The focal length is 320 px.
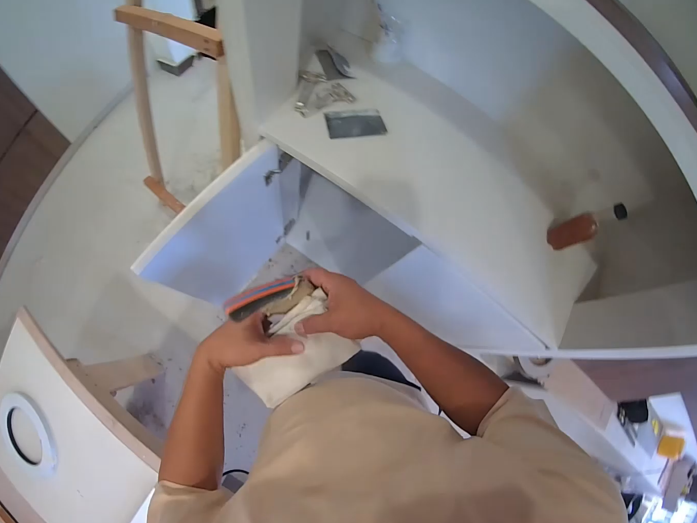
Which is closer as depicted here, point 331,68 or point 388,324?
point 388,324

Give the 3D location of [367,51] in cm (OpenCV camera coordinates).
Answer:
(5.3, -51.0, 64.6)

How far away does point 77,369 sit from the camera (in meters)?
0.62

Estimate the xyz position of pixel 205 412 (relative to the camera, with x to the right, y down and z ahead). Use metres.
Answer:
(-0.179, 0.189, 0.337)

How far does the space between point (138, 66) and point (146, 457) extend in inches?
40.69

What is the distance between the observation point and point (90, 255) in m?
1.14

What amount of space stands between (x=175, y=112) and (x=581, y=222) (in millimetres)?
1894

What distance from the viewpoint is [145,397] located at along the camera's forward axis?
1.13 m

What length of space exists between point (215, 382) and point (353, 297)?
0.685ft

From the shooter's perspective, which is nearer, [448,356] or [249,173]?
[448,356]

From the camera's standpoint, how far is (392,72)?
0.62 meters

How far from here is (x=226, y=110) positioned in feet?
1.99

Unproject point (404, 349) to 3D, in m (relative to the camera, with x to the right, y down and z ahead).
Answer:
(0.070, 0.108, 0.381)

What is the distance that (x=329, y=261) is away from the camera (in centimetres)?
128.9

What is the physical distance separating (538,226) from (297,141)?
1.753 feet

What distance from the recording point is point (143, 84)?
69.9 centimetres

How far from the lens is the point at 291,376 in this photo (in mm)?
419

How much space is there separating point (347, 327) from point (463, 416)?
201 millimetres

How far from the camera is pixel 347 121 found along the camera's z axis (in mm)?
584

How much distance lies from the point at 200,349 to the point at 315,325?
0.15 meters
